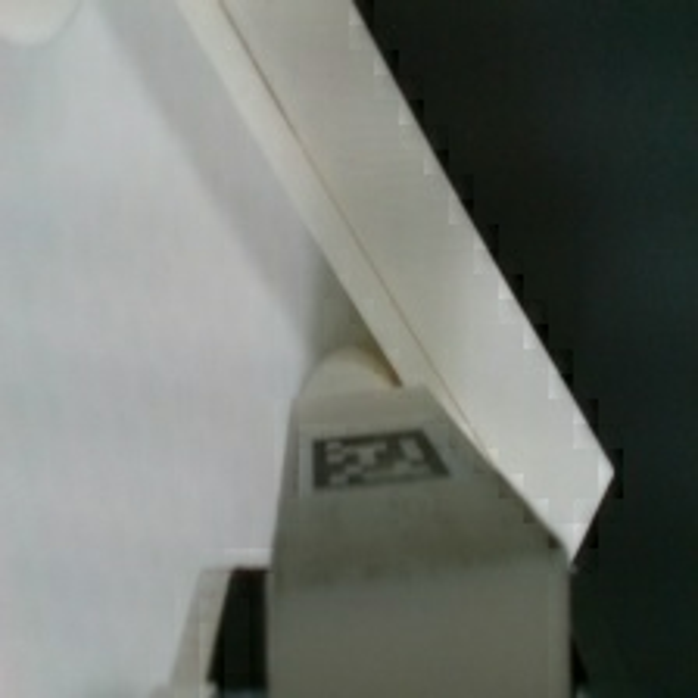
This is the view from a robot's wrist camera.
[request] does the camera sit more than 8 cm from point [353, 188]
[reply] yes
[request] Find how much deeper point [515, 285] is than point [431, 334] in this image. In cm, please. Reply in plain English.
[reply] 2.9 cm farther.
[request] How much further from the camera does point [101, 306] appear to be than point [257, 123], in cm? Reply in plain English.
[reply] Estimated 2.6 cm.
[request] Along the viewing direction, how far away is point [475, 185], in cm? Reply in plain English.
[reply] Maybe 14.4 cm.
